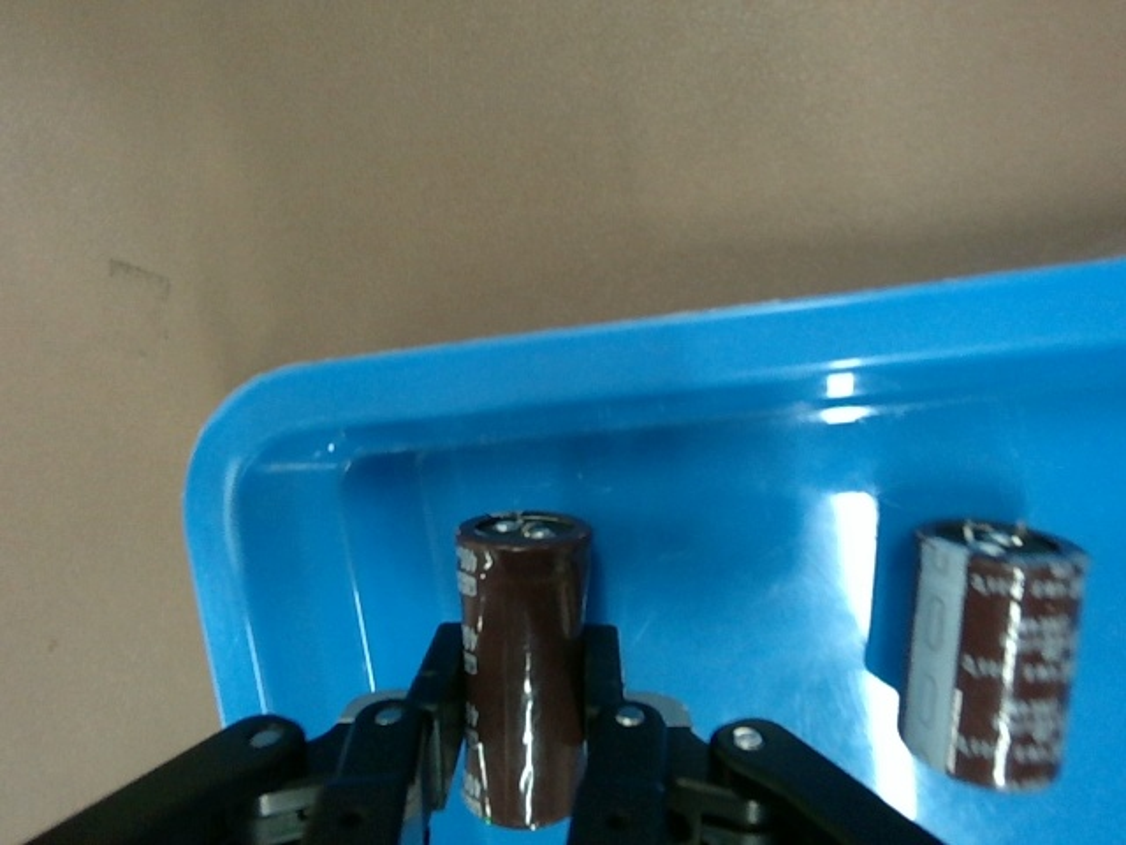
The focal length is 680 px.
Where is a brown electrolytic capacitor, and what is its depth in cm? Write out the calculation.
Pixel: (521, 669)
Endpoints: (465, 670), (583, 670)
Span in pixels = 583 - 465 = 118 px
Real span ~ 2.5 cm
Distance = focal length * real span / span in pixels = 680 * 2.5 / 118 = 14.4 cm
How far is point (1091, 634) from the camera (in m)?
0.148
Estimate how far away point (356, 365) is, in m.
0.141
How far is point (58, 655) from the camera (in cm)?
21.0
